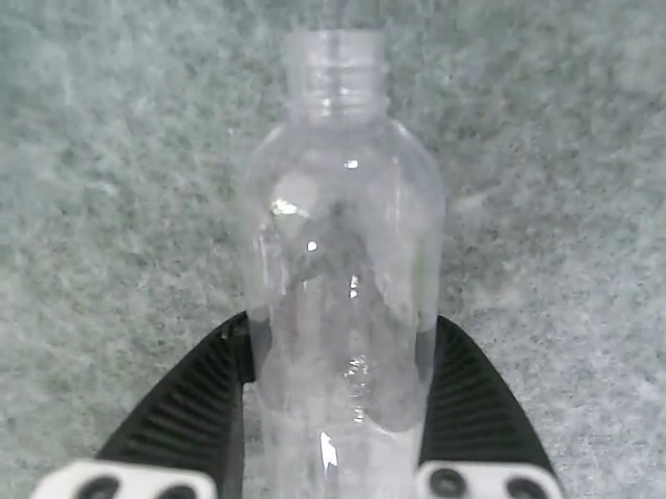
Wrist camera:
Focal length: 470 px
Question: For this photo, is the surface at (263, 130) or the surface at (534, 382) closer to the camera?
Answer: The surface at (263, 130).

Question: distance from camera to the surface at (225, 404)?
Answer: Roughly 97 mm.

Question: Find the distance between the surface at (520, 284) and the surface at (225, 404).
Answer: Roughly 85 mm.

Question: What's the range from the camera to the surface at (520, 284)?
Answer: Roughly 132 mm.

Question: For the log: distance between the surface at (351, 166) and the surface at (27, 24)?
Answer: Roughly 81 mm.

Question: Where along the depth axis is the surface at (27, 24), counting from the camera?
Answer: Roughly 107 mm.

